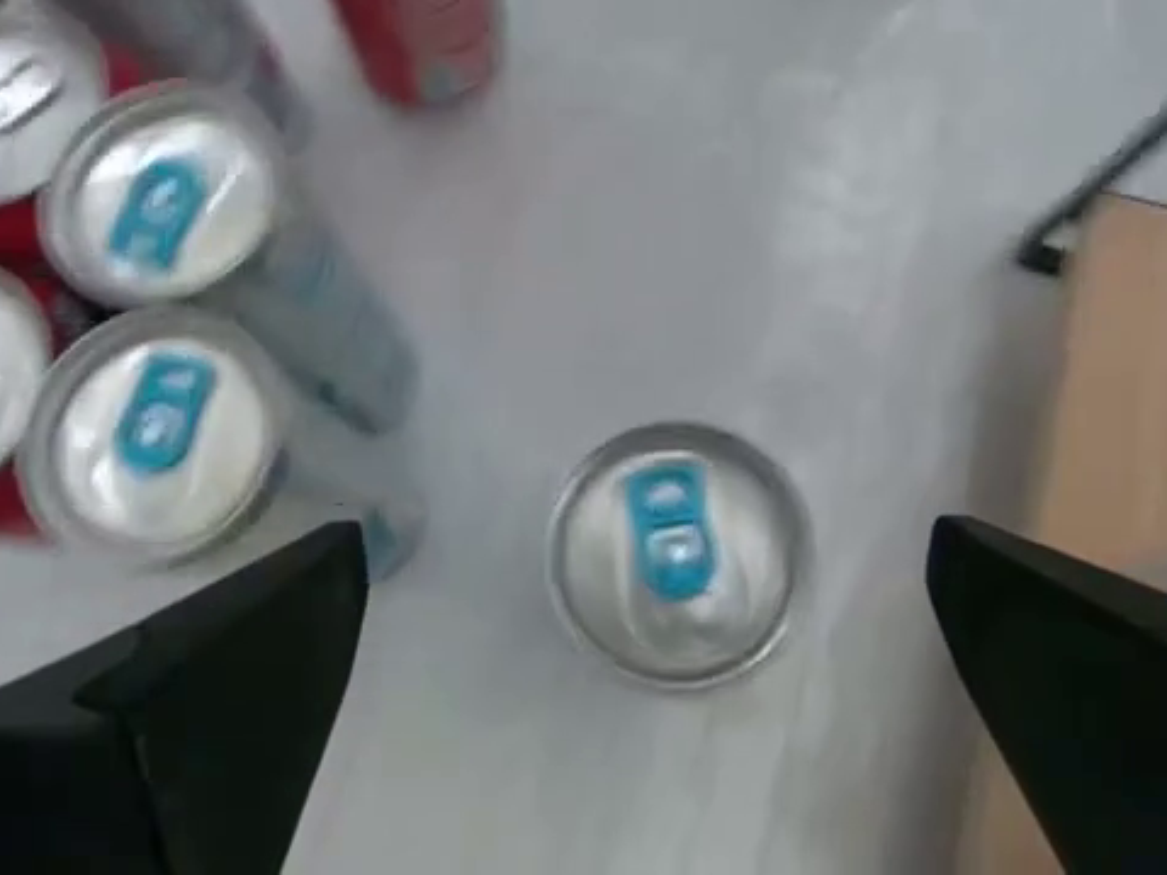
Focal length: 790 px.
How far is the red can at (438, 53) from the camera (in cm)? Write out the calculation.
Physical span ≈ 5.2 cm
Opposite edges: (358, 53), (499, 53)
Apparent span = 499 − 358 = 141 px
Distance from the camera = focal length × physical span ÷ apparent span = 790 × 5.2 ÷ 141 = 29.1 cm
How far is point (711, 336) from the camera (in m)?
0.302
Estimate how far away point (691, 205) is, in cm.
31.5
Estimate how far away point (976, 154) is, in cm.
31.7
